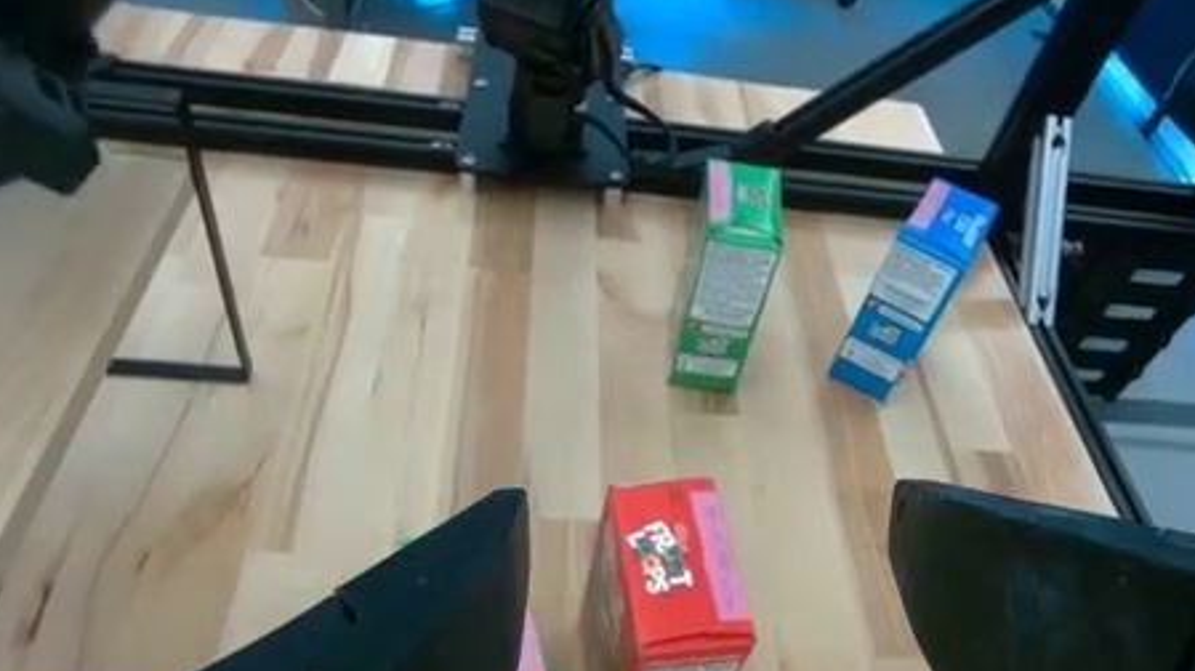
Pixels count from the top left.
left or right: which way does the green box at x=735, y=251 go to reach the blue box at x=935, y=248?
right
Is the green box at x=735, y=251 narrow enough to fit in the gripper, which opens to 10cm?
yes
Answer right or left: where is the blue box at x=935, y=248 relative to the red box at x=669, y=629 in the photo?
right
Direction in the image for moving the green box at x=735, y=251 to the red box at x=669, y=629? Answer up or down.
down
